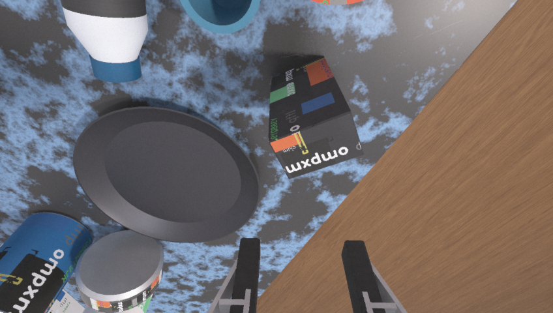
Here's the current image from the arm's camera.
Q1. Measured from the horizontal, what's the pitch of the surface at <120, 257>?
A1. Roughly 90°.

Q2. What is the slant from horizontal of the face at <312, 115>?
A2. Roughly 90°.

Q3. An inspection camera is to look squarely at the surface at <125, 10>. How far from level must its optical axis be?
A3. Roughly 37°.

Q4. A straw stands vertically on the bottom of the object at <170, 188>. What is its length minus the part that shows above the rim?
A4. Roughly 0.5 inches.

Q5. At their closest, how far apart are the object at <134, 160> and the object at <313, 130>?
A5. Roughly 1.9 inches.

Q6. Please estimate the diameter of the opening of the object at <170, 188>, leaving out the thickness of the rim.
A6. Roughly 6.8 inches.

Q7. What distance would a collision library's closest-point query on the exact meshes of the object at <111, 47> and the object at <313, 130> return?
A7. Roughly 3.5 inches.

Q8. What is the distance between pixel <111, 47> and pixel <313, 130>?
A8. Roughly 5.3 inches.

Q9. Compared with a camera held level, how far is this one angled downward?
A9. Roughly 54°.

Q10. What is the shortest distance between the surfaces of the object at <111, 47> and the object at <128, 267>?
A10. Roughly 8.1 inches.

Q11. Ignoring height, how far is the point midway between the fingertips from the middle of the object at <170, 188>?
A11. Roughly 5.8 inches.

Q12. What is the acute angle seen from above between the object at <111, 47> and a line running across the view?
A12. Roughly 80°.

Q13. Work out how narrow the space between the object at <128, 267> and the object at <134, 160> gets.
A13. Roughly 0.4 inches.

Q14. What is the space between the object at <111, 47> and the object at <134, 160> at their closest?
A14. Roughly 1.0 inches.

